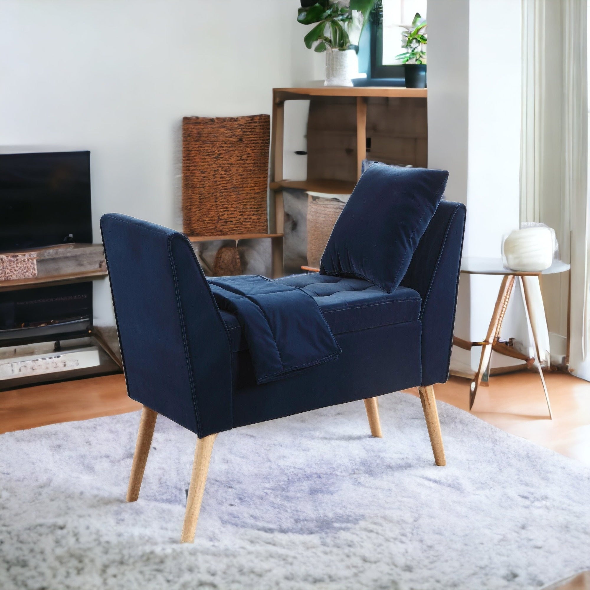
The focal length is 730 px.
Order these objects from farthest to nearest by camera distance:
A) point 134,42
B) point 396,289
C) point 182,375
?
point 134,42 → point 396,289 → point 182,375

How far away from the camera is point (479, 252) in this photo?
319 cm

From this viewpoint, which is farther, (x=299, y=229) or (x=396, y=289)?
(x=299, y=229)

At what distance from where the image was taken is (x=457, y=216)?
2225 mm

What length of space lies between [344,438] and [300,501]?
1.66 feet

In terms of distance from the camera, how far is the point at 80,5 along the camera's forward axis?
3596mm

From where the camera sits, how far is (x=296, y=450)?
2.48m

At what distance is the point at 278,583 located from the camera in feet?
5.55

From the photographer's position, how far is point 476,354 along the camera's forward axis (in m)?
3.26

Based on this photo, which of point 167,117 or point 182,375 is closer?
point 182,375

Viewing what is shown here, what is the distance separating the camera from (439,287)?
7.37 ft

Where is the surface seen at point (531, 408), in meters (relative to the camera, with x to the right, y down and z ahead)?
(0.93, 0.45, 2.87)

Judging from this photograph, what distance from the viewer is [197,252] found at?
405cm

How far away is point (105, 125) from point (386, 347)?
2.26 meters

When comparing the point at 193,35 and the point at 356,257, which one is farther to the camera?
the point at 193,35

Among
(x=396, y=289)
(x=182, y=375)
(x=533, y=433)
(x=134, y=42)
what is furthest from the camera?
(x=134, y=42)

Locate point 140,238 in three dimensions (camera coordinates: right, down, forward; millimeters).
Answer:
(-392, -143, 1842)

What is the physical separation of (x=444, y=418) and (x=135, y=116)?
2254mm

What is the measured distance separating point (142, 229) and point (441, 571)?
3.63 feet

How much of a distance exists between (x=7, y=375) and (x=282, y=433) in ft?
4.68

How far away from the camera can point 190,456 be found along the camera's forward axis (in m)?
2.43

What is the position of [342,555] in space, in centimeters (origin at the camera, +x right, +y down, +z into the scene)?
(12, 65, 181)

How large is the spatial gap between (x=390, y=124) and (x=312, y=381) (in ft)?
6.76
